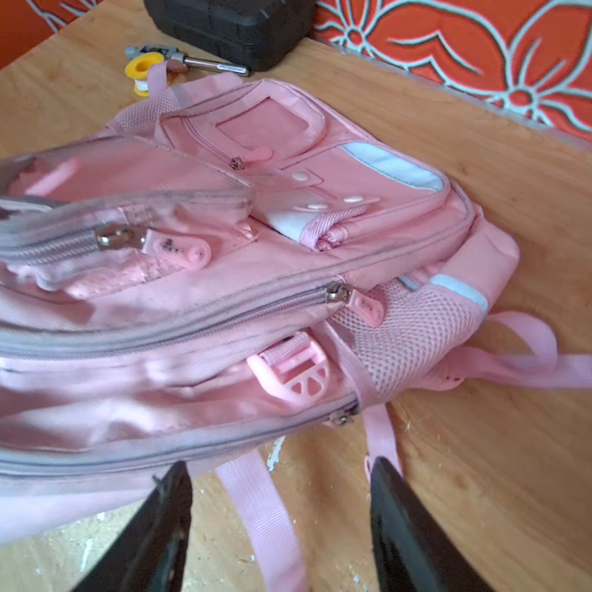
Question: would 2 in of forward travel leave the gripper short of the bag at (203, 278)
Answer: Yes

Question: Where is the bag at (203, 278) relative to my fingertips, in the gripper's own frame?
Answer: 3.3 cm to the left, 2.1 cm up, 7.7 cm forward

